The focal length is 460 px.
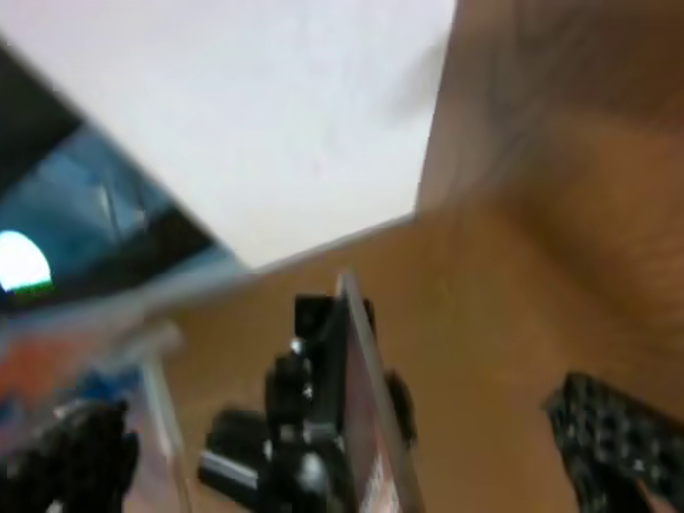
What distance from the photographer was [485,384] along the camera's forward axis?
2.803 feet

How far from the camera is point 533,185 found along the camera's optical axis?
41.2 centimetres

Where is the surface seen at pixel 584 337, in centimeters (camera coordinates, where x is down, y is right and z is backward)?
(7.2, 21.7, -42.2)

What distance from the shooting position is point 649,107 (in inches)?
10.10

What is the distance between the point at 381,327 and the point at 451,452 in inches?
10.00

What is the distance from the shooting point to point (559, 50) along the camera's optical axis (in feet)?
1.020

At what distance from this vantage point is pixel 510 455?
0.826 meters

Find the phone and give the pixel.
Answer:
(361,378)

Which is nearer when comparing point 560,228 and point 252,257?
point 560,228

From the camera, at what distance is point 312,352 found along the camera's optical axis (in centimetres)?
32.2

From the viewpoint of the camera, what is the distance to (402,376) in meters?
0.877

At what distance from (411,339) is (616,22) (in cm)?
69.9

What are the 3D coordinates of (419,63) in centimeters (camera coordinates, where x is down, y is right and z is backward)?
(-20.5, 8.2, -49.2)

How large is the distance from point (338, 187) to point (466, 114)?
251mm

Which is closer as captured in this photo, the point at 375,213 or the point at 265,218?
the point at 265,218

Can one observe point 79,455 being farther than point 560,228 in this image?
No

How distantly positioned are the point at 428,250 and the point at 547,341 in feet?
1.396

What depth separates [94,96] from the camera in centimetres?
38.1
